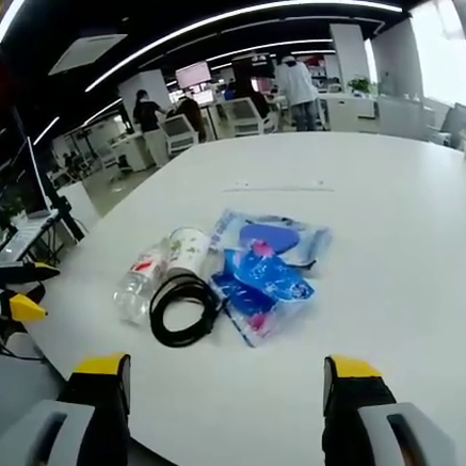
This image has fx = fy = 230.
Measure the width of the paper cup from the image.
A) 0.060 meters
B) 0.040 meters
A)

